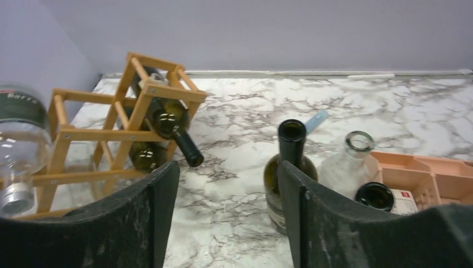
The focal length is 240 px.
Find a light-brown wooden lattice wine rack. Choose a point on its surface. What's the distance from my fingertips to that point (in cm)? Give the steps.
Where the fingertips would meet: pixel (229, 166), depth ≈ 14.9 cm
Light-brown wooden lattice wine rack: pixel (49, 177), depth ≈ 40.6 cm
Ahead = object depth - fingertip depth = 40.6 - 14.9 = 25.7 cm
Right of the fingertips ≈ -31.4 cm
Down from the fingertips ≈ 5.2 cm
Total distance = √(ahead² + right² + down²) = √(25.7² + (-31.4)² + 5.2²) = 40.9 cm
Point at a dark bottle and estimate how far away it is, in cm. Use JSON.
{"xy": [146, 153], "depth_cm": 49.6}
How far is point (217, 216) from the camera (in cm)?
50.3
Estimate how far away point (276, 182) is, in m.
0.32
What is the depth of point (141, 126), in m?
0.48
